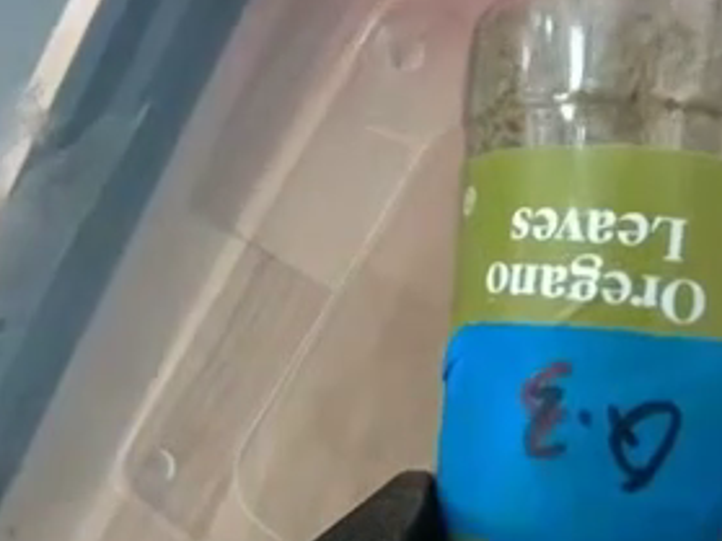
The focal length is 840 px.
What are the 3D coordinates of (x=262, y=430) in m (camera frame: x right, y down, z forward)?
(-0.023, 0.039, 0.204)

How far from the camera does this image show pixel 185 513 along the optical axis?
0.686 feet

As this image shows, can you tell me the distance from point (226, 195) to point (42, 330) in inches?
2.32

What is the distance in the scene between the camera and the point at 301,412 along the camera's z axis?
201mm

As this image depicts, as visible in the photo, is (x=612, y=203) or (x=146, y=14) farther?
(x=146, y=14)

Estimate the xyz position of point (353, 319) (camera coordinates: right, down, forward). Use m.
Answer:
(-0.001, 0.012, 0.198)

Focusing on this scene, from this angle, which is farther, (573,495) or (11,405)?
(11,405)

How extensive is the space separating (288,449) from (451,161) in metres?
0.077

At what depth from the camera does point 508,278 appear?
0.292 feet

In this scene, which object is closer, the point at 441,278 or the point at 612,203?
the point at 612,203

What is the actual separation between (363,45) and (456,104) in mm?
26

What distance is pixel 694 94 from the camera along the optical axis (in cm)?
8.3

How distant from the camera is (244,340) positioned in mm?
206

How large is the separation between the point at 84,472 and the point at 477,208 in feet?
0.514

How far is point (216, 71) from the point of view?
0.210 meters

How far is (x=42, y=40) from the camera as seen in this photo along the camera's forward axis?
224 millimetres

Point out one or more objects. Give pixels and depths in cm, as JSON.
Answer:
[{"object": "oregano jar", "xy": [624, 322], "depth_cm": 8.0}]

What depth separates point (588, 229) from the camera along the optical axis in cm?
8.3
